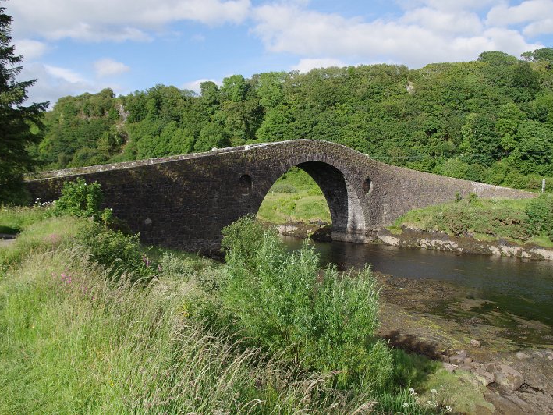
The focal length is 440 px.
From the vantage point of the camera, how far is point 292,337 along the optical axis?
7.02m

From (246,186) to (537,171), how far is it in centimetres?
3340

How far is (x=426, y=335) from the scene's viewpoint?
13.1 meters

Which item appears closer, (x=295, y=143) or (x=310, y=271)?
(x=310, y=271)

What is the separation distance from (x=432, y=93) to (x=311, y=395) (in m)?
52.3

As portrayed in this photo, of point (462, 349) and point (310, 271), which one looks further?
point (462, 349)

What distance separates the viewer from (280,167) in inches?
966

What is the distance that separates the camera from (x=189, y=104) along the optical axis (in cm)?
6121

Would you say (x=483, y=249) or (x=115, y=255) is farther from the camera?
(x=483, y=249)

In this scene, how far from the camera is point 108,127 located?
2493 inches

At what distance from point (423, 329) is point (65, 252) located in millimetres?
10627

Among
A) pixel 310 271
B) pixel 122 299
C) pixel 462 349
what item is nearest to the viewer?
pixel 122 299

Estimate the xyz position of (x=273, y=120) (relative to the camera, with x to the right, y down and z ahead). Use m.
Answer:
(-0.40, -10.80, 54.15)

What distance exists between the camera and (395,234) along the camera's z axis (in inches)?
1287

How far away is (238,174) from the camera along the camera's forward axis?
21.9 metres

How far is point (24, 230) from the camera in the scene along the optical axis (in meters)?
11.1

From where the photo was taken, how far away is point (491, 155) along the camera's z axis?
45.3m

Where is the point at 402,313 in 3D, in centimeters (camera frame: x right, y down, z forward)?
(441, 369, 1532)

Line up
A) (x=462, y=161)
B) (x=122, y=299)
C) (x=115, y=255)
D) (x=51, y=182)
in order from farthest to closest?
(x=462, y=161)
(x=51, y=182)
(x=115, y=255)
(x=122, y=299)

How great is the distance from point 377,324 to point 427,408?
1.67 metres

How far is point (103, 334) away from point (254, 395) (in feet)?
6.27

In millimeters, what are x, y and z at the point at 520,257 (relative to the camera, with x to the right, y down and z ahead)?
(15074, 3056, 27161)

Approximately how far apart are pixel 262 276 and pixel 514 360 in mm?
8369
